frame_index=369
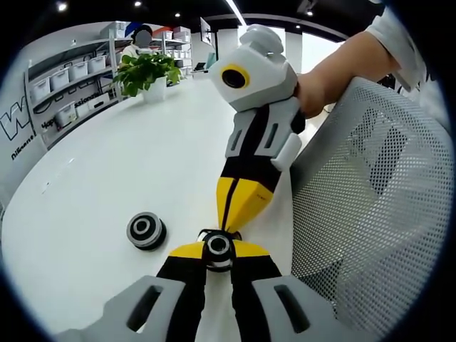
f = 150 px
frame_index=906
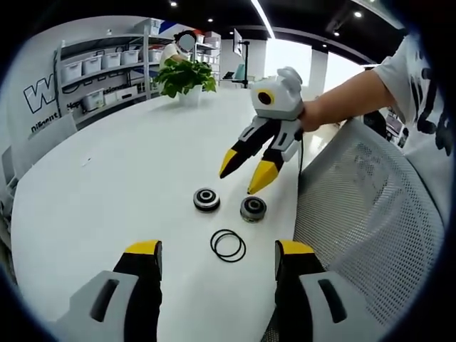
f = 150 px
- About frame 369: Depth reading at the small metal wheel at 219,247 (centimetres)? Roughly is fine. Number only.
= 13
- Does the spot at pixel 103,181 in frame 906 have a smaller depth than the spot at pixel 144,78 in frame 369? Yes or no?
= yes
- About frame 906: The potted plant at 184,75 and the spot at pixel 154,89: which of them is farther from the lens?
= spot at pixel 154,89
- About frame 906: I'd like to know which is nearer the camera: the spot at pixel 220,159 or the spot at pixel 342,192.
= spot at pixel 342,192
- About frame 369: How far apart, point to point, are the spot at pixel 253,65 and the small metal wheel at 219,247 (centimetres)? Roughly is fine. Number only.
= 16
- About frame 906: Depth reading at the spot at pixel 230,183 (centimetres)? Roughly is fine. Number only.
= 30
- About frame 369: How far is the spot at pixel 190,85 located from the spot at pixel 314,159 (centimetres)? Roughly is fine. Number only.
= 118
